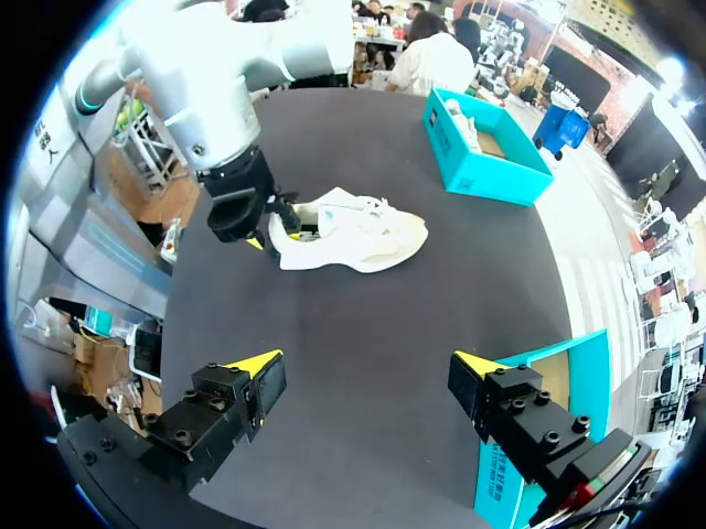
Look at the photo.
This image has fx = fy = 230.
distance camera to the spot at <218, 374> ... 7cm.
distance camera to the white shoe at <353, 236> ... 36cm.
distance camera to the spot at <368, 245> ... 38cm.
